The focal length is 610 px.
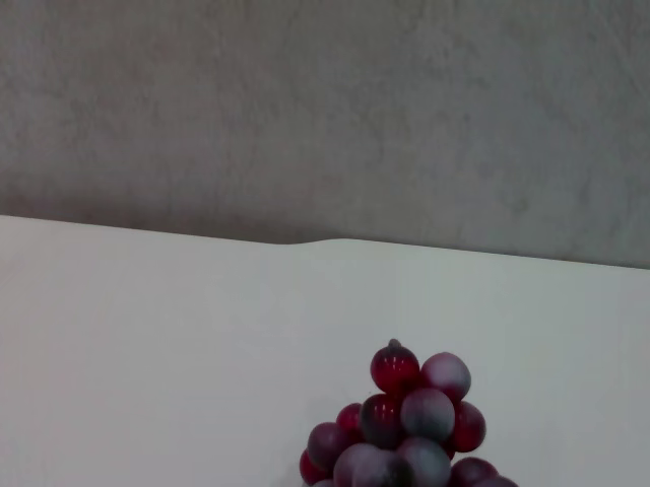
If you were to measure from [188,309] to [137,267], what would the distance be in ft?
0.238

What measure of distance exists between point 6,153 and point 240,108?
0.215 meters

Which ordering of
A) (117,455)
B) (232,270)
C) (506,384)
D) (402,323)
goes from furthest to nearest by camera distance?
(232,270), (402,323), (506,384), (117,455)

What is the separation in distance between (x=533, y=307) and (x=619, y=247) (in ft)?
0.337

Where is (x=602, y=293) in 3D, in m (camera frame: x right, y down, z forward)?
(0.189, 0.034, 0.433)

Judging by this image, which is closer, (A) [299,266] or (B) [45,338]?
(B) [45,338]

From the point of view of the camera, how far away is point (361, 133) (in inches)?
18.05

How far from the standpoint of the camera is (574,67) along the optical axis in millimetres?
408

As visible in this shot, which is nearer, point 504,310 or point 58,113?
point 504,310

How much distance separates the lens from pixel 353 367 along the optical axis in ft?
1.138

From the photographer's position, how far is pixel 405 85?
1.432 feet

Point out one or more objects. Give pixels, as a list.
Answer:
- grape (406, 422)

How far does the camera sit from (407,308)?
406mm

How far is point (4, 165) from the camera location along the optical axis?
532 millimetres

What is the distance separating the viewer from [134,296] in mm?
408

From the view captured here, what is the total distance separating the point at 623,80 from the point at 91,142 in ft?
1.308

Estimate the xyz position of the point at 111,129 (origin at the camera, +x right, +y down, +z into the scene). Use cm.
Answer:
(-17.6, -9.3, 49.5)

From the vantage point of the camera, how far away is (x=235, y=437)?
29.5 cm
